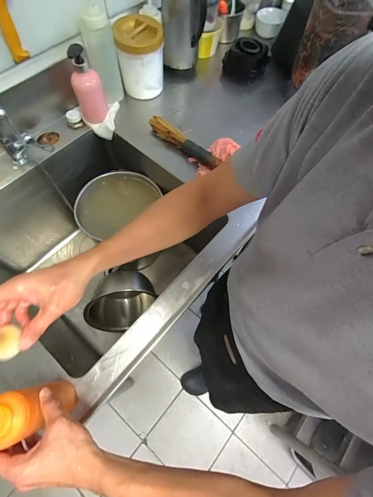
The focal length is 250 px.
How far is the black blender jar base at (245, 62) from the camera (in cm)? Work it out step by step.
Opposite edges: (222, 60), (269, 60)
Real size ≈ 16.8 cm
Size in pixels = 269 − 222 = 47 px
Depth = focal length × real size / size in pixels = 250 × 16.8 / 47 = 89.4 cm
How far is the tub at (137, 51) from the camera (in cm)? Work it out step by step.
Opposite edges: (133, 14), (151, 99)
Real size ≈ 26.8 cm
Size in pixels = √((151 − 133)² + (99 − 14)²) = 87 px
Depth = focal length × real size / size in pixels = 250 × 26.8 / 87 = 77.0 cm
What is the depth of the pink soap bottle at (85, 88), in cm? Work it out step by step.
Opposite edges: (72, 43), (99, 123)
Real size ≈ 23.2 cm
Size in pixels = √((99 − 72)² + (123 − 43)²) = 84 px
Depth = focal length × real size / size in pixels = 250 × 23.2 / 84 = 69.0 cm
